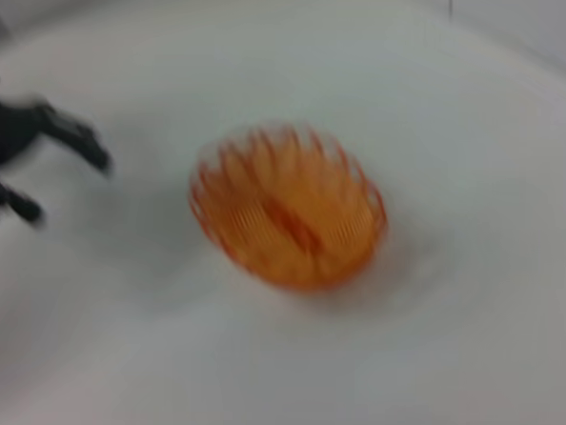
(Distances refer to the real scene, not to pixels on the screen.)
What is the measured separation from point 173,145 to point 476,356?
353 millimetres

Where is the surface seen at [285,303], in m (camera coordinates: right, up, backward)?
(0.002, -0.072, -0.452)

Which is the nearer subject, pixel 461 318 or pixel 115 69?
pixel 461 318

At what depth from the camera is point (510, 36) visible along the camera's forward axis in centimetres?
57.6

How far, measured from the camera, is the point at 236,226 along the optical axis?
494 mm

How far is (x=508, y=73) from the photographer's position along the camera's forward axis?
1.806ft

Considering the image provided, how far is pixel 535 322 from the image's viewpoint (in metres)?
0.403

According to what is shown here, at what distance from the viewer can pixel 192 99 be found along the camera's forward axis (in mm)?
631

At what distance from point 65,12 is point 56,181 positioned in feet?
1.154

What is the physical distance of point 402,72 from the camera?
0.586 meters

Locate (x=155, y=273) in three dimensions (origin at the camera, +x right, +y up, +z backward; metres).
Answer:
(-0.109, -0.053, -0.496)

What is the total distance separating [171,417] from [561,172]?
1.175 feet

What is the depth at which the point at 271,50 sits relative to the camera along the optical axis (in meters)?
0.659

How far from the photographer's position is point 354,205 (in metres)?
0.481

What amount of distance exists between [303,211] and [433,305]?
133mm

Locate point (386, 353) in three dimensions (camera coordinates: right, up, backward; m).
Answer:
(0.073, -0.100, -0.410)

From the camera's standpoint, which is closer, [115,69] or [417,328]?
[417,328]

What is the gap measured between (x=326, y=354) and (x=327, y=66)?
0.328 metres

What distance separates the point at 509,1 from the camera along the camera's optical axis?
557 millimetres

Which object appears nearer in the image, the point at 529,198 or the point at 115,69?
the point at 529,198

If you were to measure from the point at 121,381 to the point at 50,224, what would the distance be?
0.196 m
